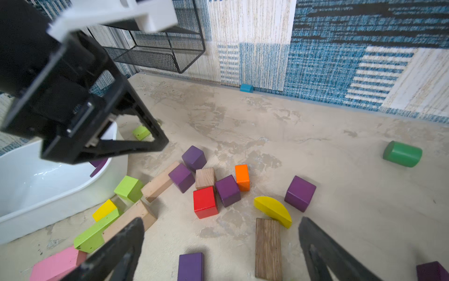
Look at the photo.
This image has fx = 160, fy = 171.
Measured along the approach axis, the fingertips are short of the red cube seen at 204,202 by 10.1 cm.
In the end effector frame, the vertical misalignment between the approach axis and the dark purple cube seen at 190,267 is 12.5 cm down.
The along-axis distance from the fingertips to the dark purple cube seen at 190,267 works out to 4.3 cm.
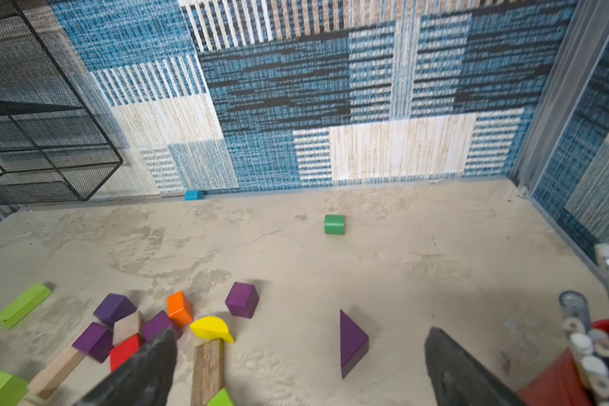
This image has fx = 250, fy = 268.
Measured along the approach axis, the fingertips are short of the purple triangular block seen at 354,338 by 11.4 cm.
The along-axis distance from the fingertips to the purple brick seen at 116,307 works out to 17.9 cm.
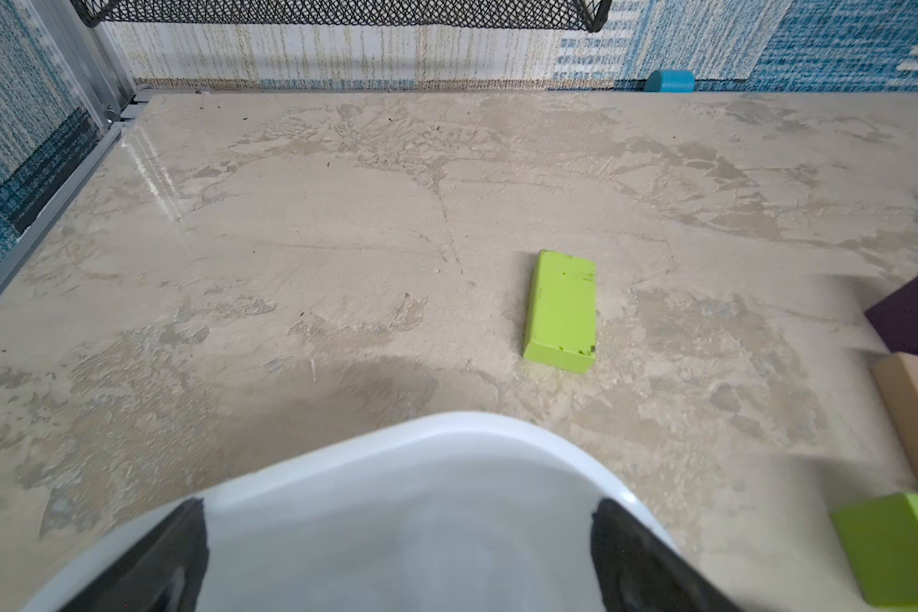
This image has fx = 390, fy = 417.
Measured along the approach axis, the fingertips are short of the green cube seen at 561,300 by 10.7 cm.
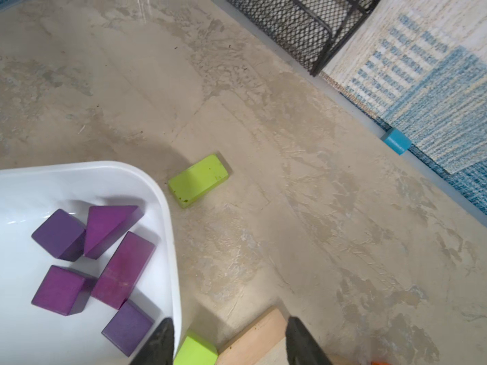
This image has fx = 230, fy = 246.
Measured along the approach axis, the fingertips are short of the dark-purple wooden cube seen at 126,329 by 6.8 cm.
